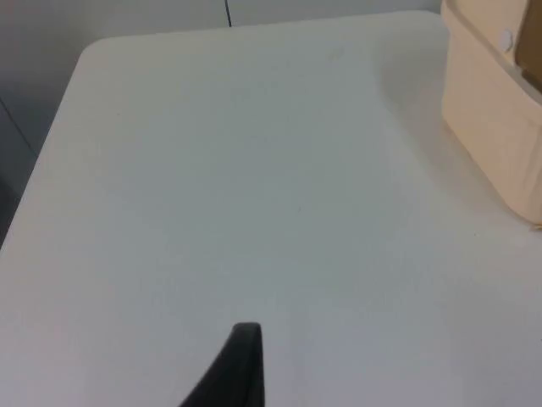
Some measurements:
depth gap the spot at <213, 153> vs the spot at <436, 313> = 6.0 in
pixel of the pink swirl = not found
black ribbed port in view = no
the spot at <401, 17> / the spot at <235, 26> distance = 9.2 in
range the box near <495, 127> to the spot at <197, 109> = 13.1 in
